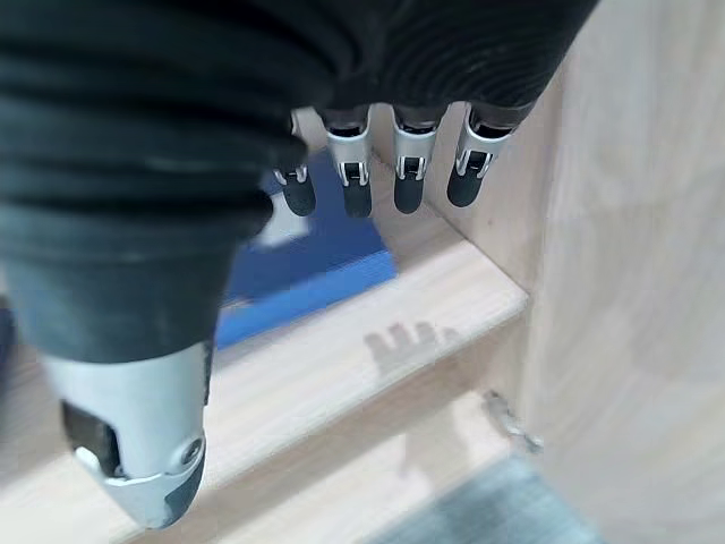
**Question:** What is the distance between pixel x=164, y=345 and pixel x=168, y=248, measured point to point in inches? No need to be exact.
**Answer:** 1

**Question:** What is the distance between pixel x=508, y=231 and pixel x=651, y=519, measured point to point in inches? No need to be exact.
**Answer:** 12

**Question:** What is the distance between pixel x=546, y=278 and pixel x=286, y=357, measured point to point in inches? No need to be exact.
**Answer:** 9

